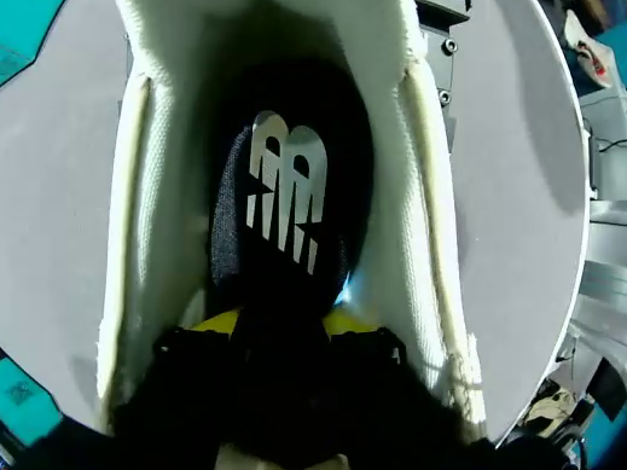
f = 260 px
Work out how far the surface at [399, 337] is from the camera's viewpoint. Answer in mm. The surface at [399, 337] sits about 68 millimeters away.
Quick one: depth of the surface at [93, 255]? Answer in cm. Depth: 12.5 centimeters.
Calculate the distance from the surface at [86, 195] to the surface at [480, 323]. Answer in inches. roughly 11.5 inches
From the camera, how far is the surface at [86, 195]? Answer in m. Close to 0.119 meters.
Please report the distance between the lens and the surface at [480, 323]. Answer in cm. Roughly 15.4 centimeters from the viewpoint.
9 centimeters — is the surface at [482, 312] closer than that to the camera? No
